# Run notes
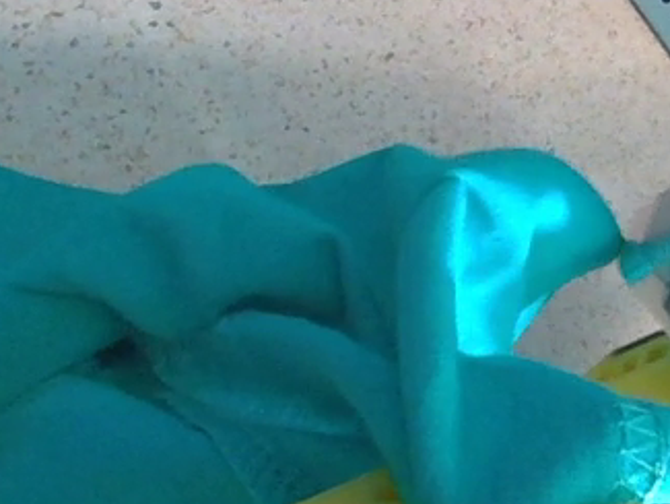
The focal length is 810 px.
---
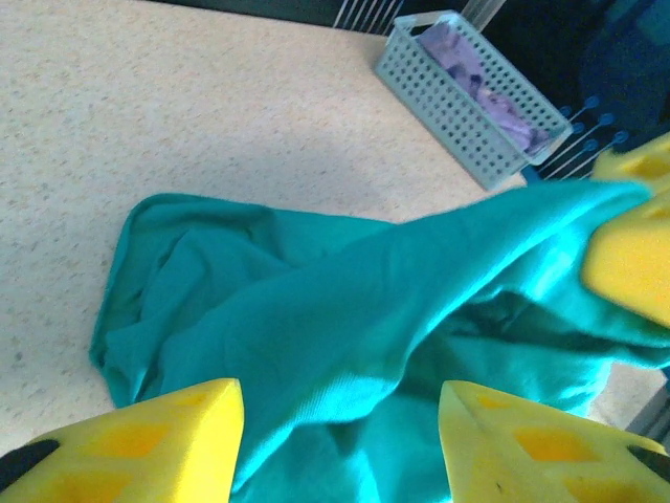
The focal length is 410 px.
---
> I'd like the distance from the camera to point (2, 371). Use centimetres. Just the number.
26.0
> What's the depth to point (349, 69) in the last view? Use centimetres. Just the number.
62.3
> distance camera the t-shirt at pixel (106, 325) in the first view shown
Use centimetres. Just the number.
18.5
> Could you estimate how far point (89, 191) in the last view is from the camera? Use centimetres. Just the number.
34.5
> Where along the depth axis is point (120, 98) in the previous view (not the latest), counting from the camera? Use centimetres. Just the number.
28.6
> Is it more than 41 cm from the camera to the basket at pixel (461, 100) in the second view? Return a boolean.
true
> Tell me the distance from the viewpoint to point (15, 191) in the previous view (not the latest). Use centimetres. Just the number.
22.7
